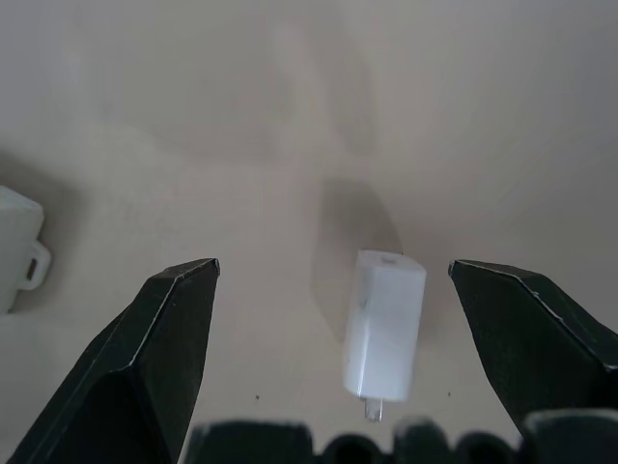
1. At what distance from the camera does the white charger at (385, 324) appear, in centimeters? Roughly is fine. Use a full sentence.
Seen from the camera, the white charger at (385, 324) lies at a depth of 13 cm.
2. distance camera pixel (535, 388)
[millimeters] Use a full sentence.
From the viewpoint of this photo, pixel (535, 388) is 71 mm away.
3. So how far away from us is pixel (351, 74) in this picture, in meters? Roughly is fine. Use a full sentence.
Pixel (351, 74) has a depth from the camera of 0.16 m.
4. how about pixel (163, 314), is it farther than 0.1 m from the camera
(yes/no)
No.
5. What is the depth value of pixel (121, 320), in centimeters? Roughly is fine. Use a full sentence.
Pixel (121, 320) has a depth from the camera of 7 cm.
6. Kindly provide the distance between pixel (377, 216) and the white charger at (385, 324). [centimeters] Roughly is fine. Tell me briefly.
Straight-line distance, pixel (377, 216) to the white charger at (385, 324): 5 cm.
